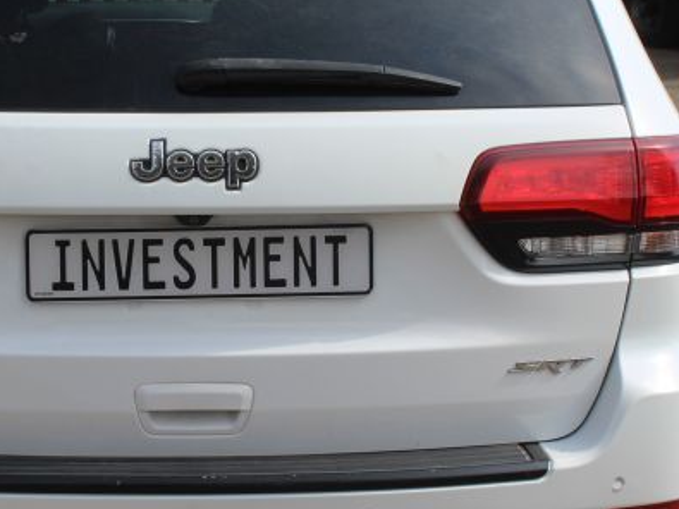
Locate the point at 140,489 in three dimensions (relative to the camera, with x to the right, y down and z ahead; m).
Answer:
(-0.31, 0.36, 3.18)

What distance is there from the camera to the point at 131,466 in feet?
10.5

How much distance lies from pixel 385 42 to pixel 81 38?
1.61 feet

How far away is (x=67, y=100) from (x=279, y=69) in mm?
339

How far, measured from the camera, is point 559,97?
3368 mm

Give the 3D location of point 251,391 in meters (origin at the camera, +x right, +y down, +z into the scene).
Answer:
(-0.14, 0.21, 3.22)

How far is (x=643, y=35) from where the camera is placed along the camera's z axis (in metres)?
21.2

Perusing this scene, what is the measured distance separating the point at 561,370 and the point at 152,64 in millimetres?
822

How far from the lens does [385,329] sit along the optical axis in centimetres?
326

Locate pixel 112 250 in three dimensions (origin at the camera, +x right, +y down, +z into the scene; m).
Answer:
(-0.36, -0.01, 3.20)

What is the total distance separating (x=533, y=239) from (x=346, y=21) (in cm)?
46

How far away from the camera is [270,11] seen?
3.32 metres

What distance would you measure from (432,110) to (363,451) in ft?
1.81

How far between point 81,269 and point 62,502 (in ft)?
1.19

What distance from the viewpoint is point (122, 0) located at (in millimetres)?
3349

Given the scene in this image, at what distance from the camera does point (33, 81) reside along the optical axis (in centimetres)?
324

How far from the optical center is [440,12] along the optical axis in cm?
337

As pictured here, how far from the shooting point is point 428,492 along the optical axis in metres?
3.22
